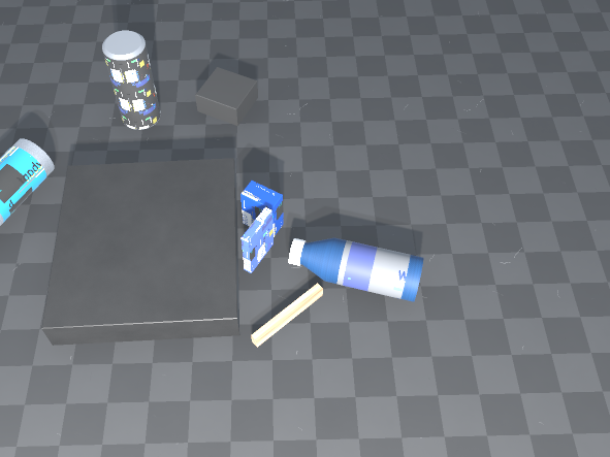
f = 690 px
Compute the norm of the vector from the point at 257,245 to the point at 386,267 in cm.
14.7
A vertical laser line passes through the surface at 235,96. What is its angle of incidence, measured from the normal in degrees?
0
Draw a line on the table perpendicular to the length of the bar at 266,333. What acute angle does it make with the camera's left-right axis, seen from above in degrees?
46
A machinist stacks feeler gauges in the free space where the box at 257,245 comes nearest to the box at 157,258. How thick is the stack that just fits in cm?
0.7
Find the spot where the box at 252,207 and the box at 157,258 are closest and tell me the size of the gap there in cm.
0.7
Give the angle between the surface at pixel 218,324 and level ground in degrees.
89
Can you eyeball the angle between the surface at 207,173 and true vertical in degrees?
90
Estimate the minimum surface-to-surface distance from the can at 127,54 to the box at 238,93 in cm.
5.1
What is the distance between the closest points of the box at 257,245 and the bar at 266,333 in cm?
6.7
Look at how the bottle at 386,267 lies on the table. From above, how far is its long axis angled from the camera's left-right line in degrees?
14
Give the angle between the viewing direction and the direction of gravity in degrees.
34
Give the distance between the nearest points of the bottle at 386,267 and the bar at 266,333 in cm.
0.6
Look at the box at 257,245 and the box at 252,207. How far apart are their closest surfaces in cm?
0.6
